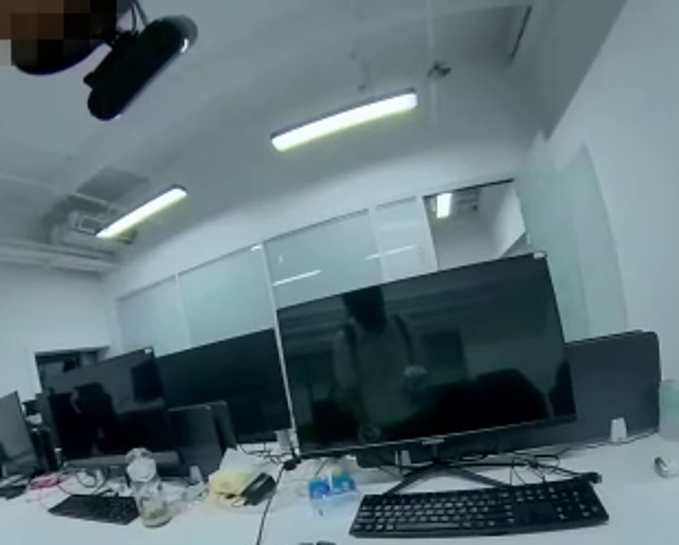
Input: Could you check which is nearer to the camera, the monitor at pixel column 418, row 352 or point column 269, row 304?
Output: The monitor at pixel column 418, row 352.
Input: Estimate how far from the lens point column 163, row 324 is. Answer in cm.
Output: Approx. 368 centimetres.
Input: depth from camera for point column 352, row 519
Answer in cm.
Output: Approx. 52 centimetres.
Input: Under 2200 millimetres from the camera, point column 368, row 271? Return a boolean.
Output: False
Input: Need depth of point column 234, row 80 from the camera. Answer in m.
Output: Approx. 2.80 metres.
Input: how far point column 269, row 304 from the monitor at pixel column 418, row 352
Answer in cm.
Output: Approx. 289 centimetres.
